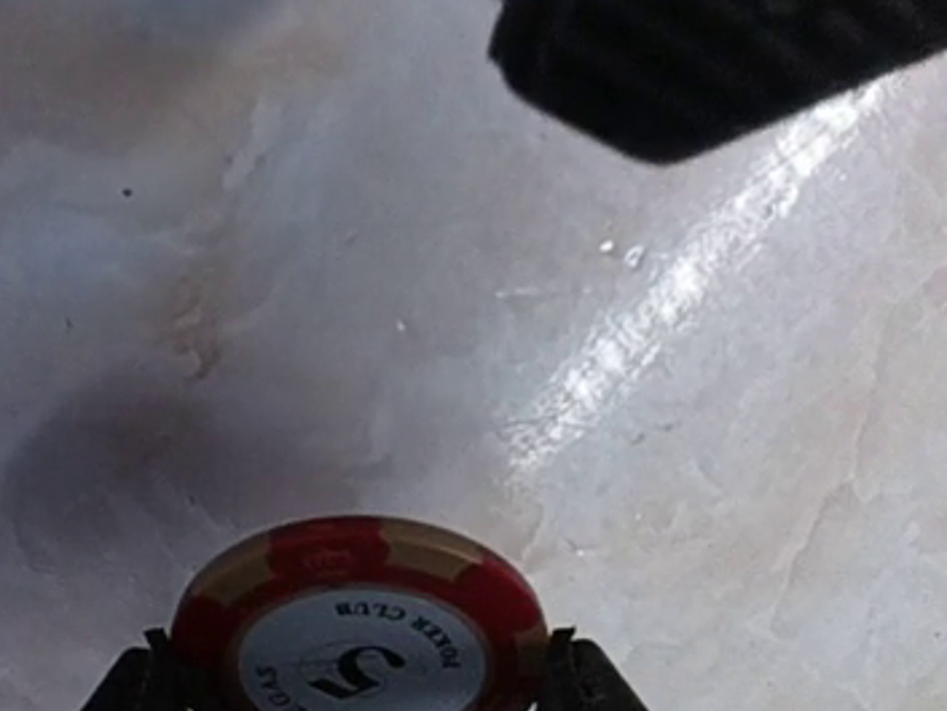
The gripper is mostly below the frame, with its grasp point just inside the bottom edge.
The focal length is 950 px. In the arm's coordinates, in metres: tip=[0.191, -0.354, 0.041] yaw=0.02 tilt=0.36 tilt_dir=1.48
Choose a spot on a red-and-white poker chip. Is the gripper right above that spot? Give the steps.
Red-and-white poker chip: at (358, 647)
Where the gripper would land: (357, 688)
Error right in the image ≈ 0.000 m
Error up in the image ≈ 0.009 m
Image right, in the arm's axes = (cos(yaw), sin(yaw)) = (cos(0.02), sin(0.02)) = (1.000, 0.020)
Image up, in the arm's axes = (-sin(yaw), cos(yaw)) = (-0.020, 1.000)
Move = error right × image right + error up × image up = 0.000 × (1.000, 0.020) + 0.009 × (-0.020, 1.000) = (0.000, 0.009) m
Target = tip + move = (0.191, -0.354) + (0.000, 0.009) = (0.191, -0.345) m
Distance to move = √(0.000² + 0.009²) = 0.009 m
Lined up (within 0.02 m)? 0.009 < 0.02, so yes
